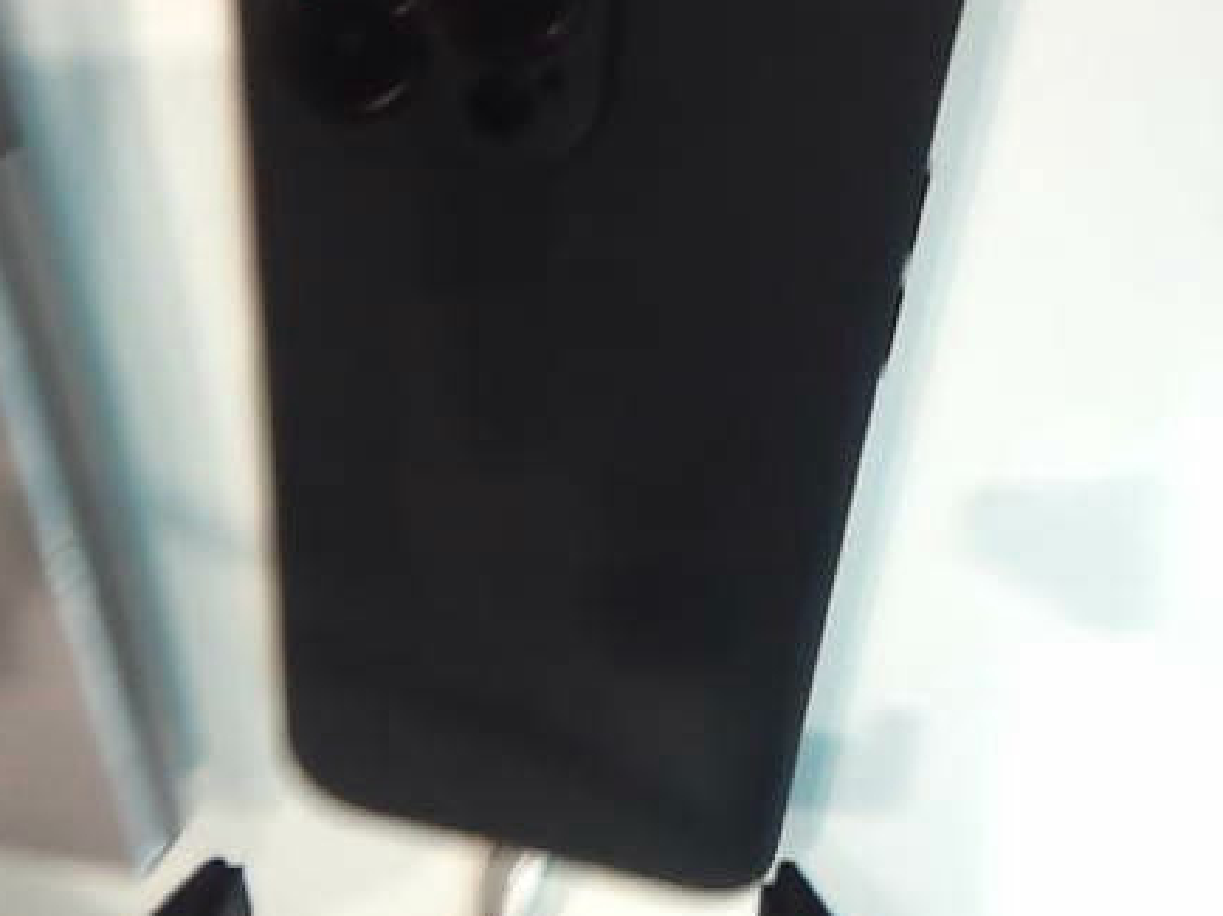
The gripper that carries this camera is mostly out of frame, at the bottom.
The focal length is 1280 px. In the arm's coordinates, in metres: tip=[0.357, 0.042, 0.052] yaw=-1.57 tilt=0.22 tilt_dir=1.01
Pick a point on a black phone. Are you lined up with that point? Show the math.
Black phone: at (584, 308)
Spot straight below the gripper: (679, 472)
Gap right in the image ≈ -0.012 m
Gap up in the image ≈ 0.021 m
Image right, in the arm's axes = (cos(yaw), sin(yaw)) = (cos(-1.57), sin(-1.57)) = (0.001, -1.000)
Image up, in the arm's axes = (-sin(yaw), cos(yaw)) = (1.000, 0.001)
Move = gap right × image right + gap up × image up = -0.012 × (0.001, -1.000) + 0.021 × (1.000, 0.001) = (0.021, 0.012) m
New position = tip + move = (0.357, 0.042) + (0.021, 0.012) = (0.378, 0.054) m
Length of the move = √(0.021² + 0.012²) = 0.024 m
Lined up (within 0.02 m)? 0.024 ≥ 0.02, so no
